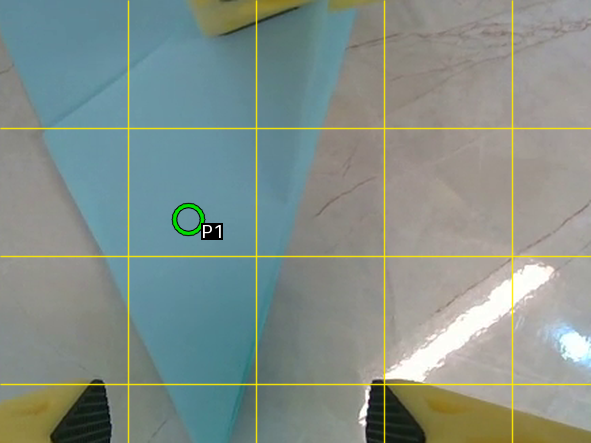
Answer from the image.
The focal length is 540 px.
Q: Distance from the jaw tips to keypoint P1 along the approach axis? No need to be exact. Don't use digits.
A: Two inches.
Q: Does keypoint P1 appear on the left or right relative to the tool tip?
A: Left.
